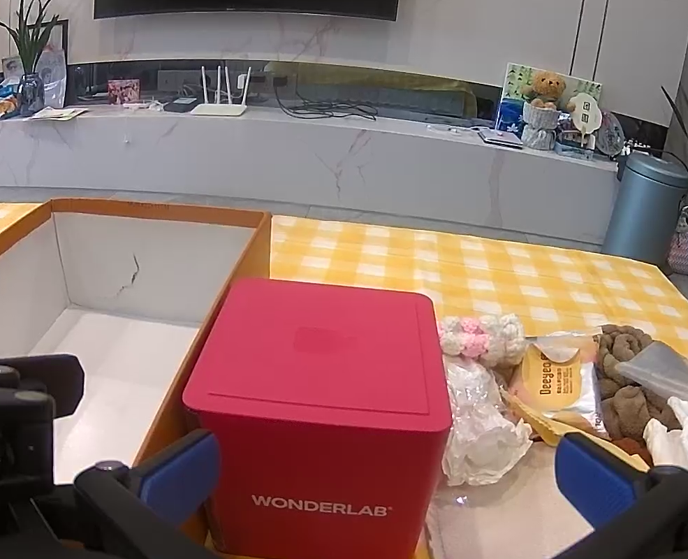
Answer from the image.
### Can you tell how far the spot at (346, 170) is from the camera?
72.6 inches

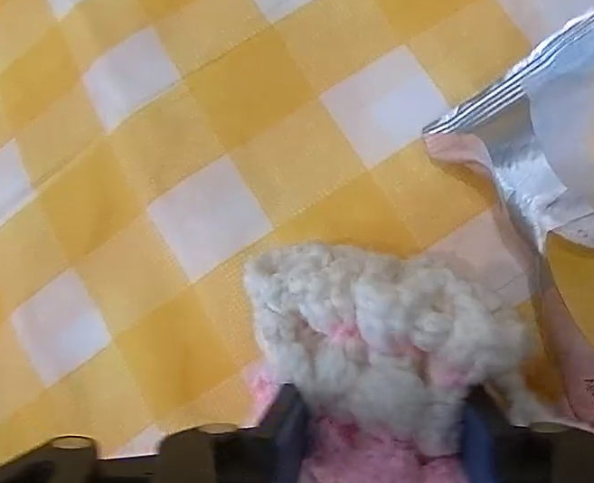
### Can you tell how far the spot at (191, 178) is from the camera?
8.0 inches

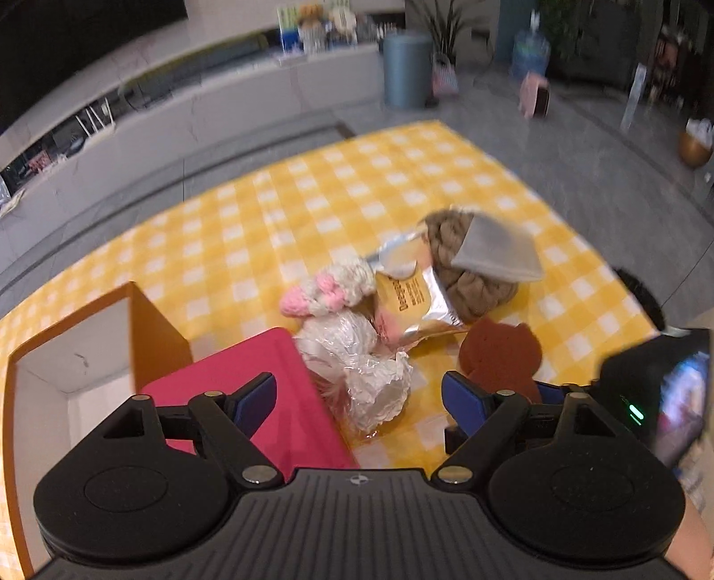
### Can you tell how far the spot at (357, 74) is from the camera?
56.1 inches

